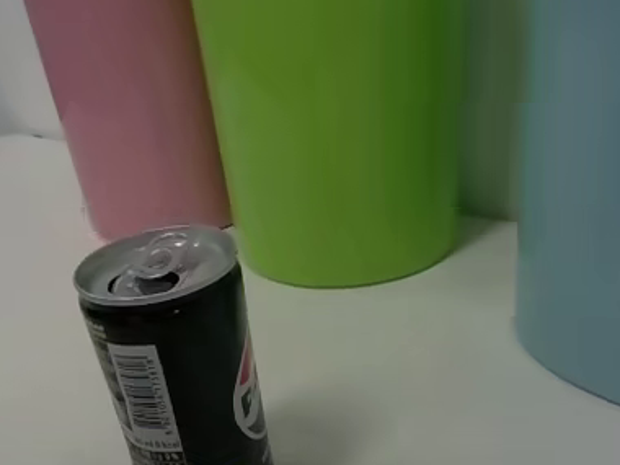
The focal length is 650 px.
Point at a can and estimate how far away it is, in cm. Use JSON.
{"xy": [170, 332], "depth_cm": 18.3}
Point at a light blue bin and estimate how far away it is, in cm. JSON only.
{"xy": [589, 183], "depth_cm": 23.3}
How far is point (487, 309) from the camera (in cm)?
34.1
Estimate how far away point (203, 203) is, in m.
0.465
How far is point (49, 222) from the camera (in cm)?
55.6
